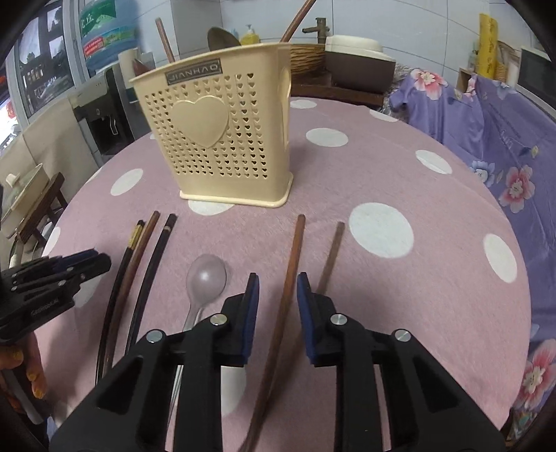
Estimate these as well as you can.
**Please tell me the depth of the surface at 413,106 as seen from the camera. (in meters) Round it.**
0.49m

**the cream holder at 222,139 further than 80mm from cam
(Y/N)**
Y

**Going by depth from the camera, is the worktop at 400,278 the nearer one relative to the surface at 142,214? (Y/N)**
Y

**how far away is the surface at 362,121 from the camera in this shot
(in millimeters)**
366mm

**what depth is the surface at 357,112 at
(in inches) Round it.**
16in

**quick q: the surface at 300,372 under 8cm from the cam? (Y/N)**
N

